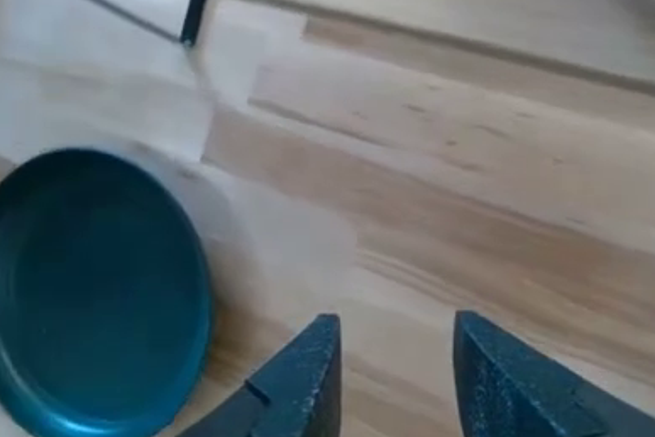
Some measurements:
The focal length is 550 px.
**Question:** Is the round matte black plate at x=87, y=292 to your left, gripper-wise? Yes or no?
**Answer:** yes

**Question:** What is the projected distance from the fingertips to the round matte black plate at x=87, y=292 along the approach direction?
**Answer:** 0.246 m

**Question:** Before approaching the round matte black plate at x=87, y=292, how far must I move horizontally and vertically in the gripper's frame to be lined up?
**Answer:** left: 0.192 m, down: 0.108 m

